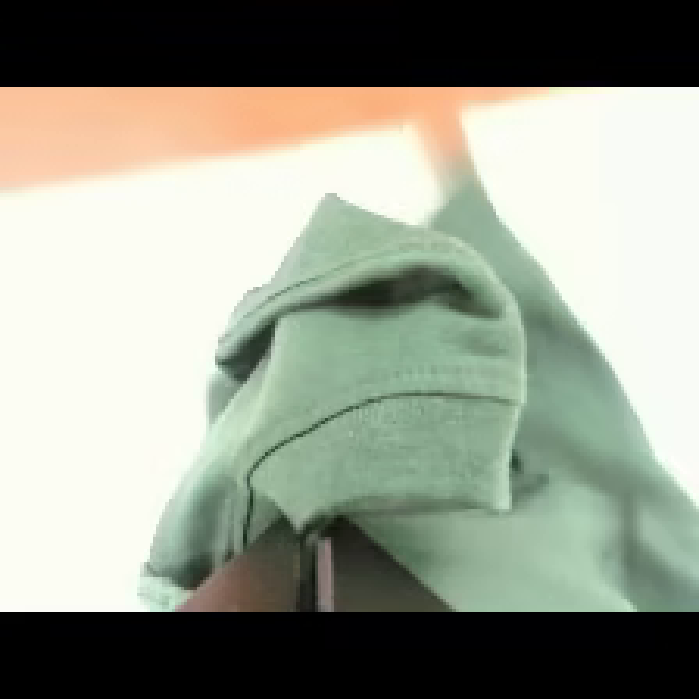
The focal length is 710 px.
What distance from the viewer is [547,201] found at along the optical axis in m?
0.40

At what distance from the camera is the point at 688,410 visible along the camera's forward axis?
1.214 ft

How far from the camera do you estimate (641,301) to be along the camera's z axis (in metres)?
0.38

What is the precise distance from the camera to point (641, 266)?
37.9 centimetres

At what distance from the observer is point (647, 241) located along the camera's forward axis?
0.38 meters

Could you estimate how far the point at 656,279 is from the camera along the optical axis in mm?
377

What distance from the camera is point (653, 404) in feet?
1.23

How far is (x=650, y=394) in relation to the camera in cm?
37.5
